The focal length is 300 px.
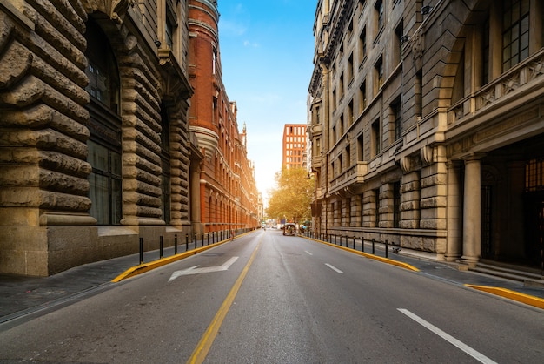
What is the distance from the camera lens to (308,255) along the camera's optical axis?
1562cm

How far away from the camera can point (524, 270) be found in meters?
9.44

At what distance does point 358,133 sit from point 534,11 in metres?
16.1

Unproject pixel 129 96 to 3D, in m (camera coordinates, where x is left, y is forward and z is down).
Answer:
(6.55, 13.77, -3.92)

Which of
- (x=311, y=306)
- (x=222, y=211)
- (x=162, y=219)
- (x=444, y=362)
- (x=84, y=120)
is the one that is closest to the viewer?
(x=444, y=362)

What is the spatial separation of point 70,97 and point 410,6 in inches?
649

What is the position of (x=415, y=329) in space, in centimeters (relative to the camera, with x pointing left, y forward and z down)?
(-227, 474, 232)

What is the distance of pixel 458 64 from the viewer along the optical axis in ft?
42.4

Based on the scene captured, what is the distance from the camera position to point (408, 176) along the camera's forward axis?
15602 mm

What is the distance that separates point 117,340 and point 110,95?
40.7ft

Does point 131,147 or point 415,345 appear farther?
point 131,147

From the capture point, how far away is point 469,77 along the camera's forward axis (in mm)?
12094

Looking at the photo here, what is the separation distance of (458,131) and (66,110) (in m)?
13.7

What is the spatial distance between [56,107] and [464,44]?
15130 mm

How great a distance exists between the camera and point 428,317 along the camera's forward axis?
5.39m

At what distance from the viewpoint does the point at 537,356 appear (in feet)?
12.8

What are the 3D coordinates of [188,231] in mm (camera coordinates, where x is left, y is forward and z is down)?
(6089, 21828, 3565)

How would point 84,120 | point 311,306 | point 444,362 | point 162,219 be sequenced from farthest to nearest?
point 162,219, point 84,120, point 311,306, point 444,362

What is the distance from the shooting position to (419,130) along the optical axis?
14.5 metres

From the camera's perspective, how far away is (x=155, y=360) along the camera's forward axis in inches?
143

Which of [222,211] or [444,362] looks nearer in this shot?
[444,362]

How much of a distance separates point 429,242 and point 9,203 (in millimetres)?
15038

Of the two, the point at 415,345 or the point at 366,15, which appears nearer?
the point at 415,345
